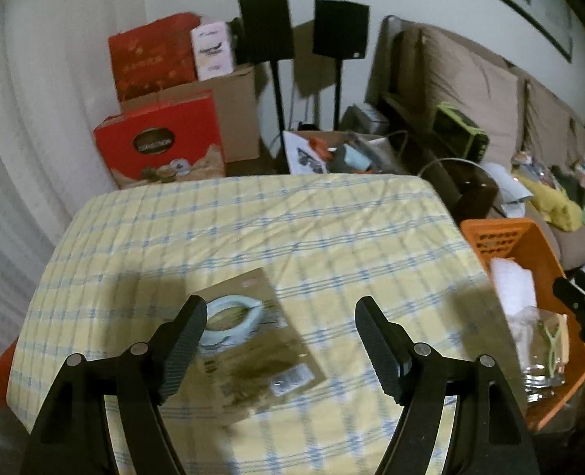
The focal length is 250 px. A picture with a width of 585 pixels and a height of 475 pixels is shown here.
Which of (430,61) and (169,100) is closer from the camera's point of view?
(169,100)

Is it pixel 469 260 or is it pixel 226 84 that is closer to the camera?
pixel 469 260

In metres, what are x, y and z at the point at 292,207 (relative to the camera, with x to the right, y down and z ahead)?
(0.000, -0.036, 0.292)

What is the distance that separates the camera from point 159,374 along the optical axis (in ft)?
0.200

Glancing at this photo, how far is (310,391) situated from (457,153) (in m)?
0.531

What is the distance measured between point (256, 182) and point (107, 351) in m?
0.275

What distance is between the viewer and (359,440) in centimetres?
12.9

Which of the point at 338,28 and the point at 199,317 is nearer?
the point at 199,317

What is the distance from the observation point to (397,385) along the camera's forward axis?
64 mm

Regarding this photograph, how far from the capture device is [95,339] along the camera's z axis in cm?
17.1

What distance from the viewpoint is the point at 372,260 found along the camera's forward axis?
241 mm

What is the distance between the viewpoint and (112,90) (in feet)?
1.431

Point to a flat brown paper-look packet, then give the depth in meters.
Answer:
(258, 349), 0.180 meters

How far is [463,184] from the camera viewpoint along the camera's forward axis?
40.0 cm

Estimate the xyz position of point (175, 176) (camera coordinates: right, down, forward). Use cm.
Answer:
(-30.8, -16.2, 58.8)

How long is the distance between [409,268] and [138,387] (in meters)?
0.245

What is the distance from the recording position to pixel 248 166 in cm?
68.0

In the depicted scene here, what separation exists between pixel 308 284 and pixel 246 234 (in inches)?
3.50
